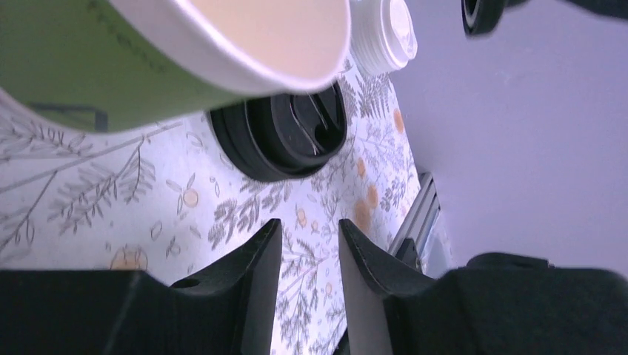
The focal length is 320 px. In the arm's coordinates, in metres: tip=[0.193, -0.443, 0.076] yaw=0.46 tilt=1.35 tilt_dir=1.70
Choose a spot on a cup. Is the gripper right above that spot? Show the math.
Cup: at (116, 64)
Spot straight below the gripper: (217, 231)
Error right in the image ≈ -0.097 m
Error up in the image ≈ 0.021 m
Image right, in the arm's axes = (cos(yaw), sin(yaw)) = (cos(0.46), sin(0.46)) = (0.896, 0.444)
Image up, in the arm's axes = (-sin(yaw), cos(yaw)) = (-0.444, 0.896)
Move = error right × image right + error up × image up = -0.097 × (0.896, 0.444) + 0.021 × (-0.444, 0.896) = (-0.096, -0.024) m
Goal = tip + move = (0.193, -0.443) + (-0.096, -0.024) = (0.097, -0.467) m
Distance to move = √((-0.096)² + (-0.024)²) = 0.099 m
Lined up (within 0.02 m)? 0.099 ≥ 0.02, so no
